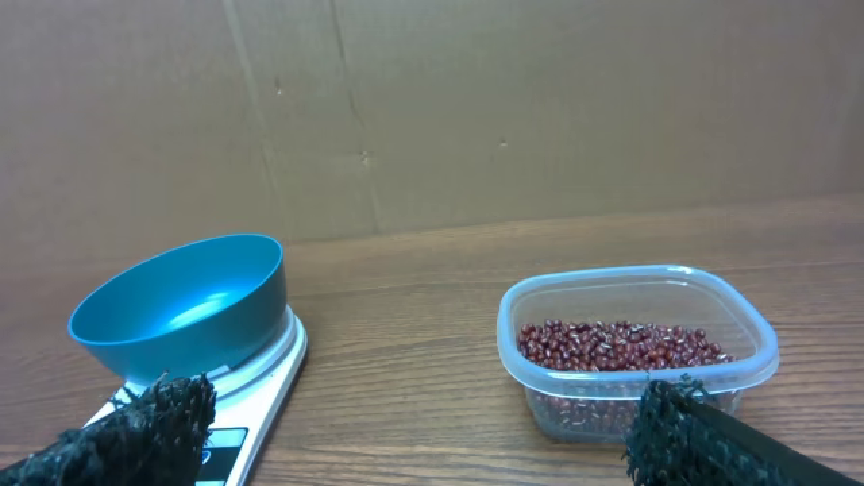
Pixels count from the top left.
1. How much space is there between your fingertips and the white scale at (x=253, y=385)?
0.30 meters
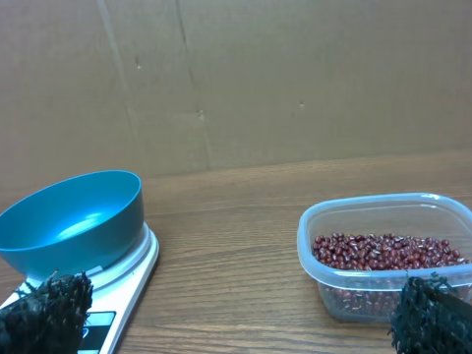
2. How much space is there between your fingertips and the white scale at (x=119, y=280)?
0.30 meters
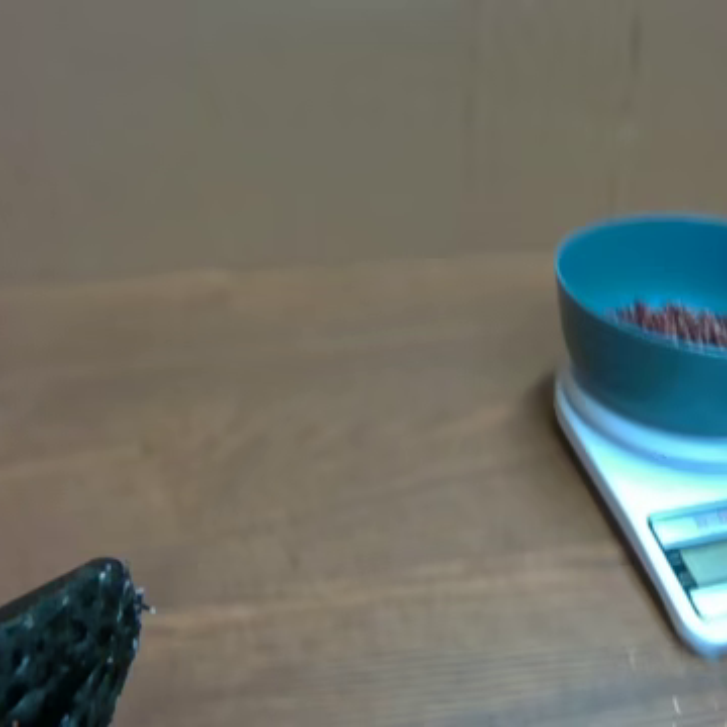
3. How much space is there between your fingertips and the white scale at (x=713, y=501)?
0.25 meters
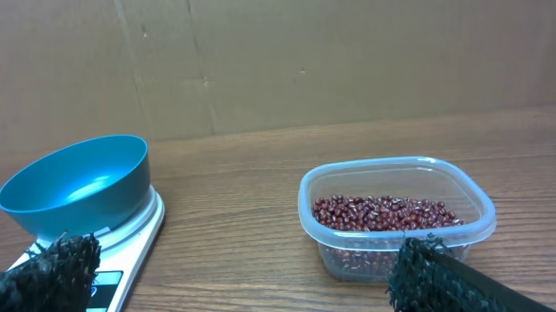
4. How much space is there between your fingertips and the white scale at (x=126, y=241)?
0.30 meters
